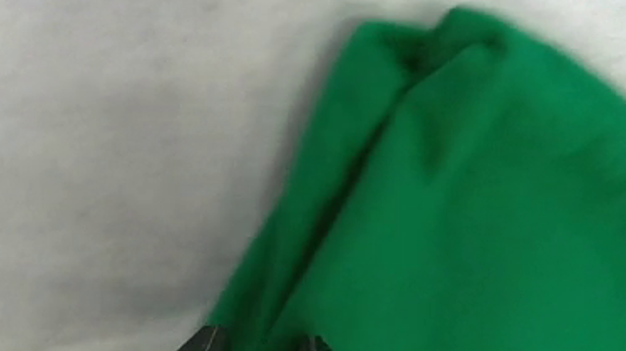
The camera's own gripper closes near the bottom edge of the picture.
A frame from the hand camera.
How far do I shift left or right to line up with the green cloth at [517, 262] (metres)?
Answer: right by 0.069 metres
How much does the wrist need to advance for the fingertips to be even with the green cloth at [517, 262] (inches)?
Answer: 1.5 inches
